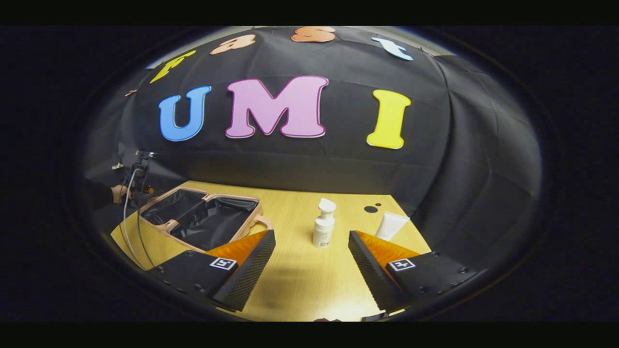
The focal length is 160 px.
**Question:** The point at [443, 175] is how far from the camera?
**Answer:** Somewhere near 56.2 centimeters.

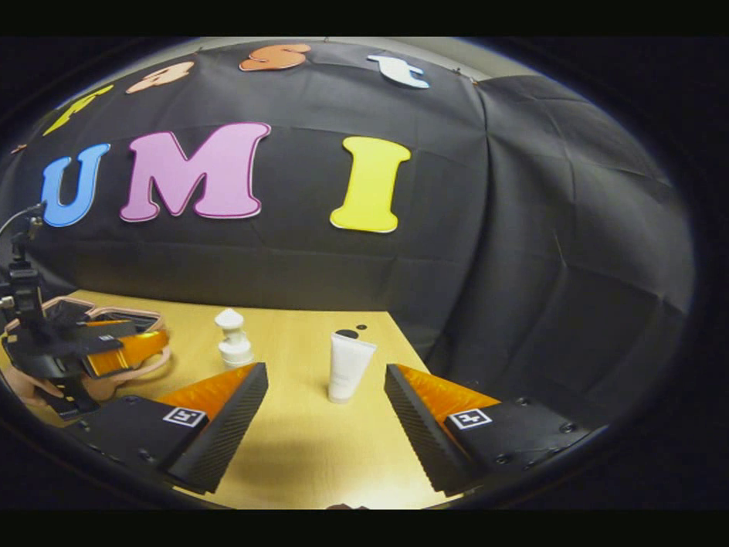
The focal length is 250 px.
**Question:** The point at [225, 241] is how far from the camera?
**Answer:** Somewhere near 49.5 centimeters.

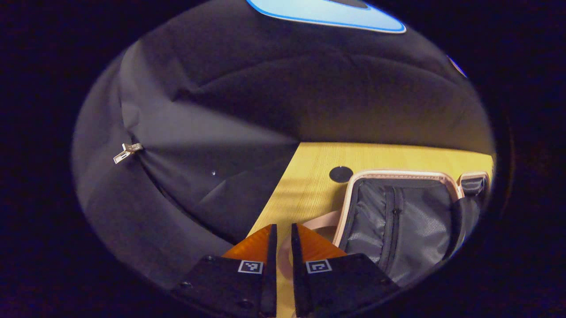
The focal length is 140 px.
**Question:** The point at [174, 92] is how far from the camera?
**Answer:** Somewhere near 26.6 centimeters.

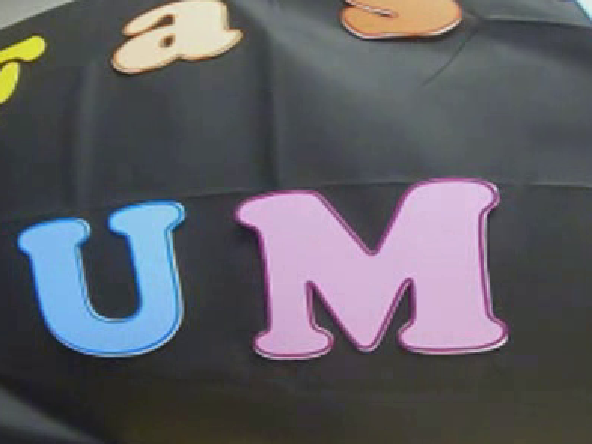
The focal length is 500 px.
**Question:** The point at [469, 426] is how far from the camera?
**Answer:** Somewhere near 62.9 centimeters.

